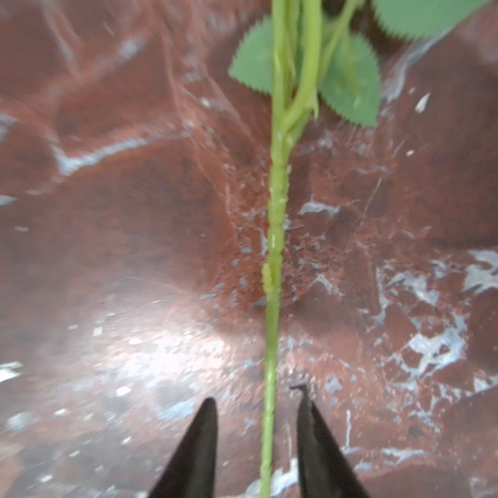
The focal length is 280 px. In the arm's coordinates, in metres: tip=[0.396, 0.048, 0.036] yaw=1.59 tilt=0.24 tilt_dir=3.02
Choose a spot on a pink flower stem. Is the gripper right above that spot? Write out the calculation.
Pink flower stem: pixel (274, 242)
Spot straight below the gripper: (255, 361)
Gap right in the picture: about 0.007 m
Gap up in the picture: about 0.051 m
Picture right, in the arm's axes = (cos(yaw), sin(yaw)) = (cos(1.59), sin(1.59)) = (-0.019, 1.000)
Picture up, in the arm's axes = (-sin(yaw), cos(yaw)) = (-1.000, -0.019)
Move = gap right * picture right + gap up * picture up = 0.007 * (-0.019, 1.000) + 0.051 * (-1.000, -0.019) = (-0.051, 0.006) m
Target = tip + move = (0.396, 0.048) + (-0.051, 0.006) = (0.345, 0.054) m
Length of the move = sqrt((-0.051)^2 + 0.006^2) = 0.051 m
Lined up (within 0.02 m)? 0.051 >= 0.02, so no
